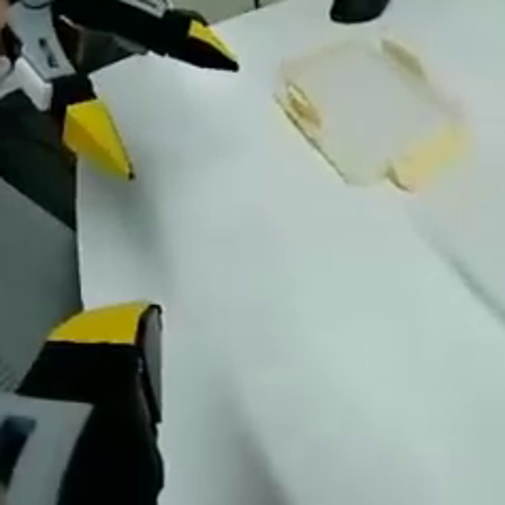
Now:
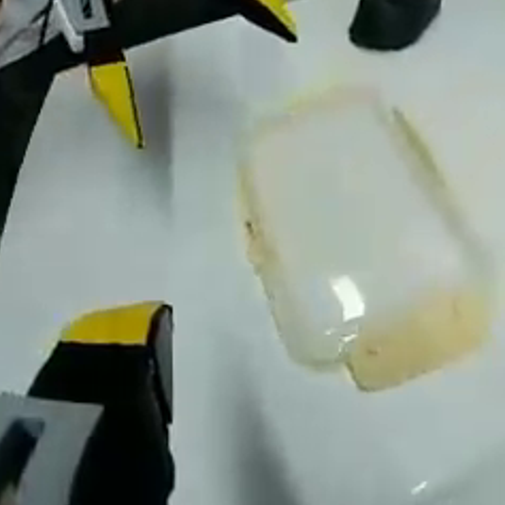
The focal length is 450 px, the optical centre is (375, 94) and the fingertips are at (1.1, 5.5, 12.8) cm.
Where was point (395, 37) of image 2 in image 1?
[365, 12]
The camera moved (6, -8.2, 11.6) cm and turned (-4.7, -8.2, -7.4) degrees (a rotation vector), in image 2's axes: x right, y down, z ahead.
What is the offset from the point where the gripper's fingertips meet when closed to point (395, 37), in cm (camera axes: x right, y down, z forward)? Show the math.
In image 1: (365, 12)
Lens distortion: small
Corrected for the turn = (365, 12) rotated by (4.7, 8.2, 7.4) degrees = (443, -24)
Disparity in y = -24 − 37 = -61 px
Pixels from centre = -24 − 94 = -118 px
Depth = (focal length × move down − pixels from centre × move ahead) ÷ disparity = (450 × (-8.2) − (-118) × 11.6) ÷ (-61) = (-3690 − (-1368.8)) ÷ (-61) = -2321.2 ÷ (-61) = 38.1 cm
Right of the camera = (x − centre x) × depth ÷ focal length = (395 − 375) × 38.1 ÷ 450 = 1.7 cm
Down from the camera = (y − centre y) × depth ÷ focal length = (37 − 94) × 38.1 ÷ 450 = -4.8 cm
From the fingertips = (right, down, depth) − fingertips = (1.7, -4.8, 38.1) − (1.1, 5.5, 12.8) = (0.6, -10.3, 25.3) cm
Between the fingers? no
